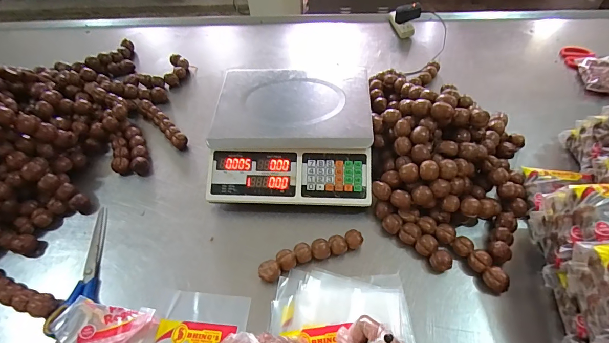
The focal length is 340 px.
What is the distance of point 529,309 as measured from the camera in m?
0.590

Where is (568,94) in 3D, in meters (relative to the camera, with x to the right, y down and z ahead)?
(0.662, -0.193, 0.846)

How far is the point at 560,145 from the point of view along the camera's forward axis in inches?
29.30

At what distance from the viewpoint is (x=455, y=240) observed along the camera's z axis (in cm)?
59.5

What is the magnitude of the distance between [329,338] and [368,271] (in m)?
0.129

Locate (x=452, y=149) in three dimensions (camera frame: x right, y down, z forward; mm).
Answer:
(276, -41, 628)

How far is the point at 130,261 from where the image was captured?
618 millimetres

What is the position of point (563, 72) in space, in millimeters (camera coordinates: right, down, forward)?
(680, -260, 886)

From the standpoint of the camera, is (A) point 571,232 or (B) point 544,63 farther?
(B) point 544,63

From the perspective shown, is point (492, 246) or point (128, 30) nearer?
point (492, 246)

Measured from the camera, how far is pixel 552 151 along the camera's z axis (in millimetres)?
743

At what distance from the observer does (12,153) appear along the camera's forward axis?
64.6cm

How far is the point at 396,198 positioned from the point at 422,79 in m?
0.390

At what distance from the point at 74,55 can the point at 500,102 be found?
126.9cm

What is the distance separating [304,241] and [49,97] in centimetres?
67.3

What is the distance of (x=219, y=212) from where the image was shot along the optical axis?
0.676 m

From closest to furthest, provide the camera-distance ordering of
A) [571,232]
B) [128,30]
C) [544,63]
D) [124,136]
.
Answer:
[571,232], [124,136], [544,63], [128,30]

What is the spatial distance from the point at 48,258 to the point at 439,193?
734mm

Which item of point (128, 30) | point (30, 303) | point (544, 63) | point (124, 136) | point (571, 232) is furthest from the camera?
point (128, 30)

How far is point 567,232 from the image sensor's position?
0.493 metres

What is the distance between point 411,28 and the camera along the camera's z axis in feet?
3.291

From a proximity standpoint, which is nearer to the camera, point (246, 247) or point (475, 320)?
point (475, 320)

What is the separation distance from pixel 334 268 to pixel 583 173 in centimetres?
53.4
